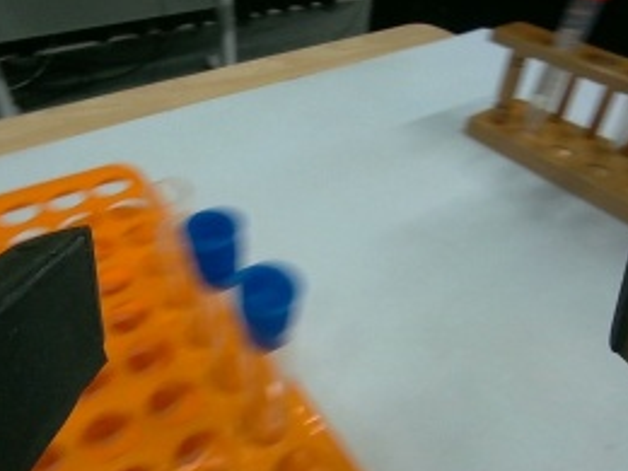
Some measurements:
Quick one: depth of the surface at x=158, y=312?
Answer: Approximately 20.8 cm.
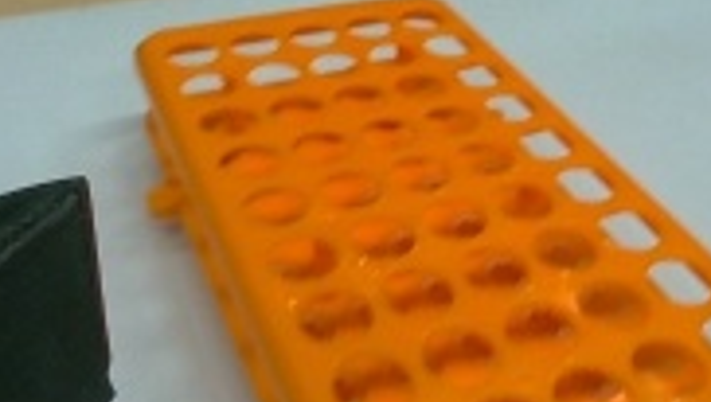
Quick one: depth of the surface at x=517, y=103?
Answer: Approximately 29.5 cm.
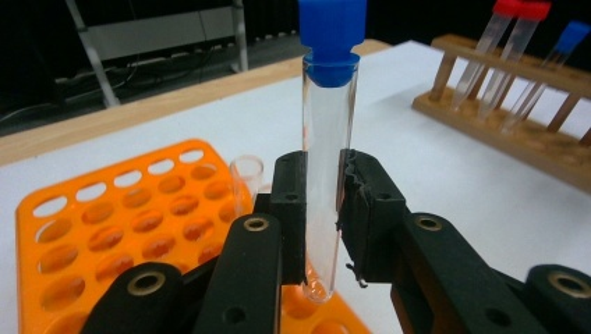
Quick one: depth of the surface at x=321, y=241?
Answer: Approximately 8.8 cm.
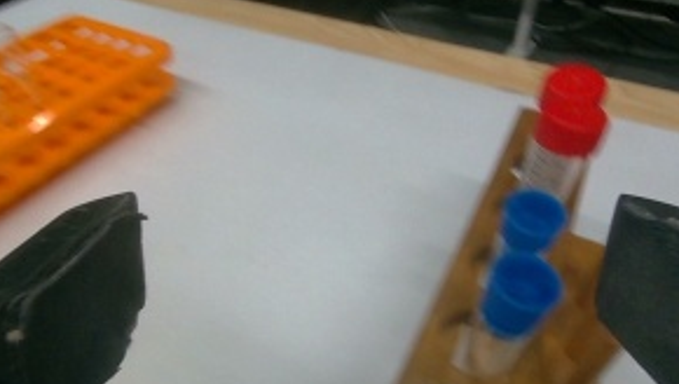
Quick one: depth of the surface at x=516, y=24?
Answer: Approximately 190.8 cm.
